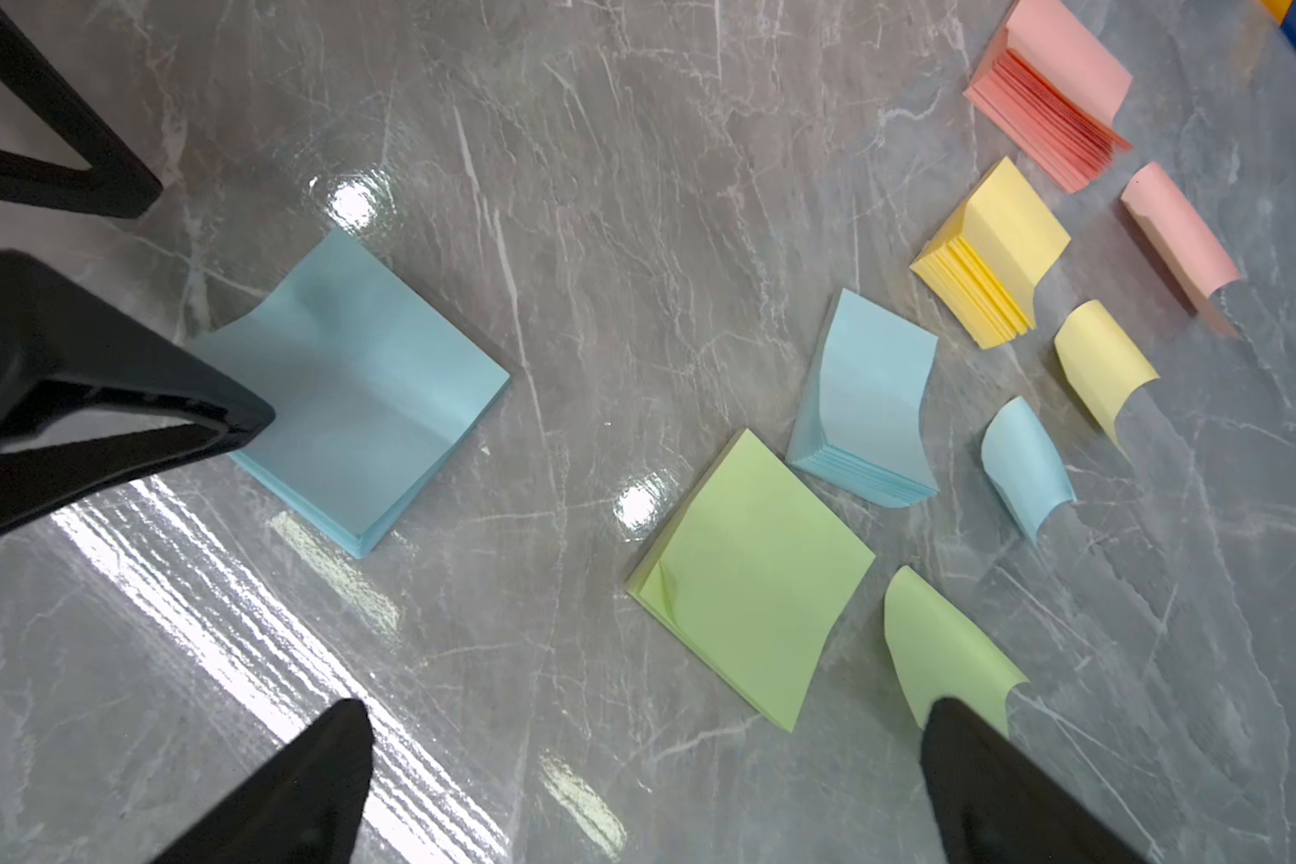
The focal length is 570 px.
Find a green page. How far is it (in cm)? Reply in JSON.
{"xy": [747, 576], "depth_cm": 22.1}
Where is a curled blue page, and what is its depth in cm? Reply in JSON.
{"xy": [1024, 467], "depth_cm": 27.0}
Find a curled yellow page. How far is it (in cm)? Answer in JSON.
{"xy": [1109, 368], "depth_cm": 28.9}
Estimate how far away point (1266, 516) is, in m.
0.31
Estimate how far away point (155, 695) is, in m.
0.18
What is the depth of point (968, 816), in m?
0.08
